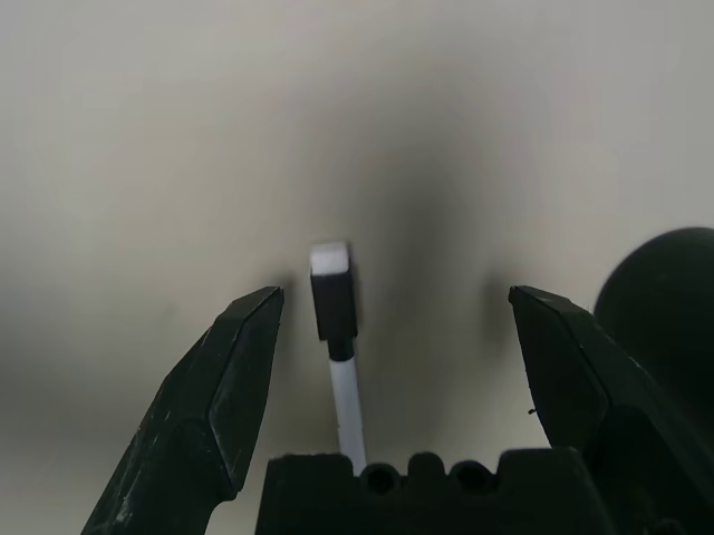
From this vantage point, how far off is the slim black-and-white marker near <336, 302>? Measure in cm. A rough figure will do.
I'd say 15 centimeters.

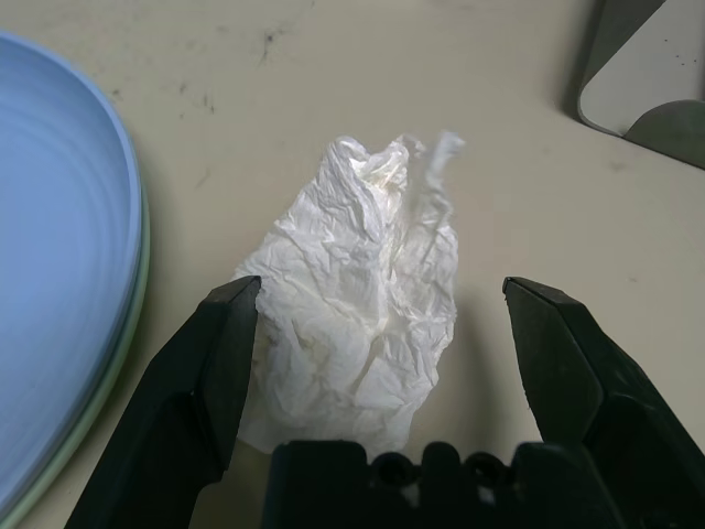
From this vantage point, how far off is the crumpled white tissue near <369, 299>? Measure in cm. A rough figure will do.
I'd say 12 centimeters.

